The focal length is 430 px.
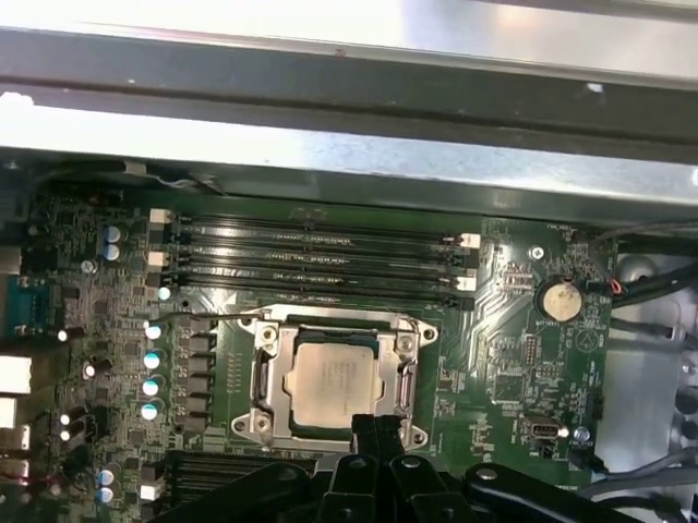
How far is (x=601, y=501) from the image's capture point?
23.9 cm

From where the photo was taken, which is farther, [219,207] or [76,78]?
[219,207]

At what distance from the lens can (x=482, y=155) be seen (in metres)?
0.07

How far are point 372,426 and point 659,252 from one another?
20.1 cm

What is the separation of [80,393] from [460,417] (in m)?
0.20

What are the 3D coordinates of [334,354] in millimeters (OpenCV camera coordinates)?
(-6, 44, 215)

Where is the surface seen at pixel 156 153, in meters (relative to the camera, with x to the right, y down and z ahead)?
(-0.031, -0.019, 0.070)

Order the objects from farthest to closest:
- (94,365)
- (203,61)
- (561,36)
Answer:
(561,36), (94,365), (203,61)

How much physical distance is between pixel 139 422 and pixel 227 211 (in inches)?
4.68

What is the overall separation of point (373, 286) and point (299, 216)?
0.05m

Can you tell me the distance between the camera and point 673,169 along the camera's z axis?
0.238ft

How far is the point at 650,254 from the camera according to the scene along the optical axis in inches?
9.46

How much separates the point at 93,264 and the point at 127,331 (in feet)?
0.12

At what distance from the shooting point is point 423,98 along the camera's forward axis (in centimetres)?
6.9

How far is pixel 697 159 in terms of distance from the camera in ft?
0.24

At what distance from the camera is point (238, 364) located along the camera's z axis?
0.730ft

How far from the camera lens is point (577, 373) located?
0.747 feet

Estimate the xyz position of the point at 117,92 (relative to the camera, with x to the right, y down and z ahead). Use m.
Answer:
(-0.037, -0.028, 0.069)

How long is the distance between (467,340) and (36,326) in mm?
219

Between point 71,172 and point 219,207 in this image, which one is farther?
point 219,207

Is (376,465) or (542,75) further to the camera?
(376,465)

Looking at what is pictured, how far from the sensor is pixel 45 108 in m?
0.07

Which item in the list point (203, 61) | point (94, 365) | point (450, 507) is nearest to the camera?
point (203, 61)
